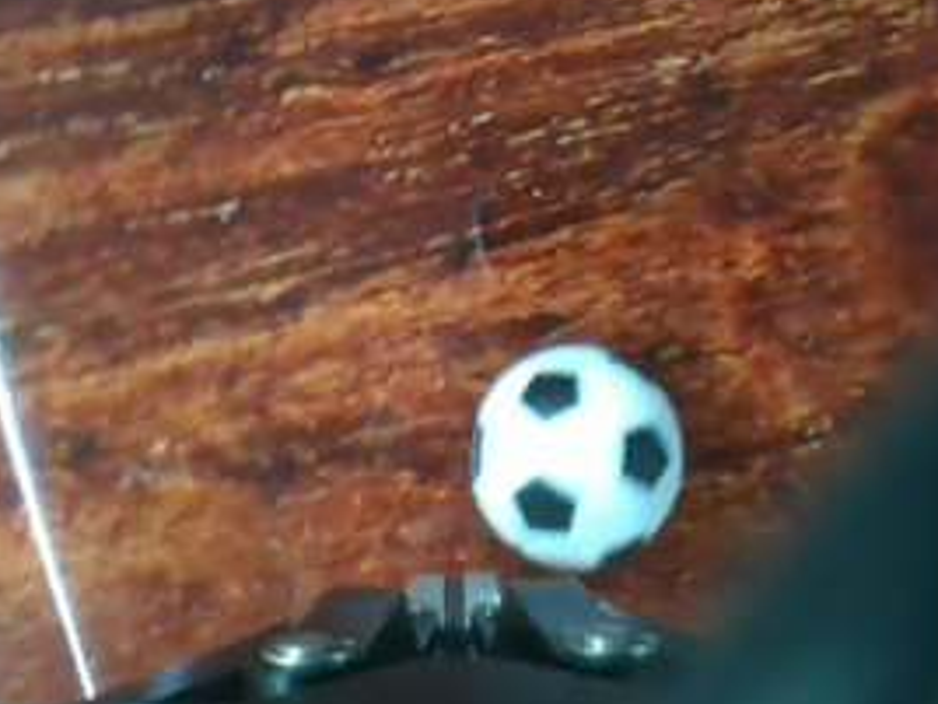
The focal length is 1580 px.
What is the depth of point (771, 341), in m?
0.285
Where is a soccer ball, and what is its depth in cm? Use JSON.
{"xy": [579, 432], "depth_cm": 25.8}
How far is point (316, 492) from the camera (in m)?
0.284
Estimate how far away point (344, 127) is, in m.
0.288
